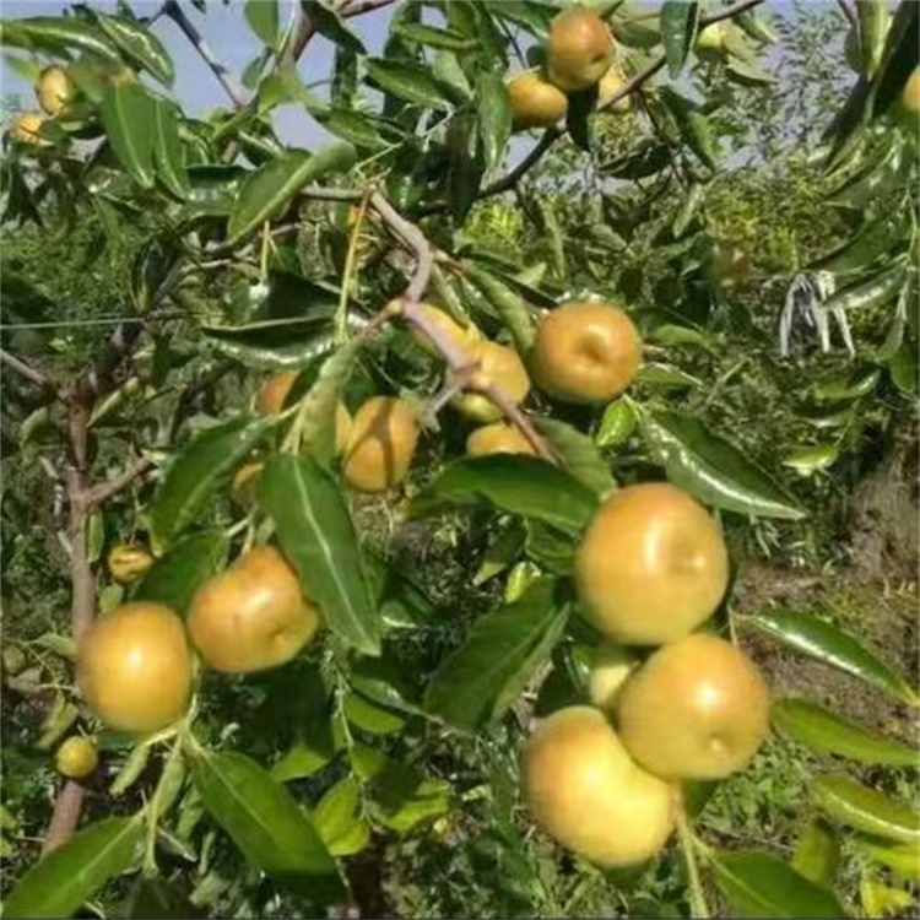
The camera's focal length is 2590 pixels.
breadth of the yellow jujube fruit @ (x=650, y=566)	4 cm
distance camera to the green leaf @ (x=323, y=545)	68 cm
true length of the green leaf @ (x=323, y=545)	6 cm
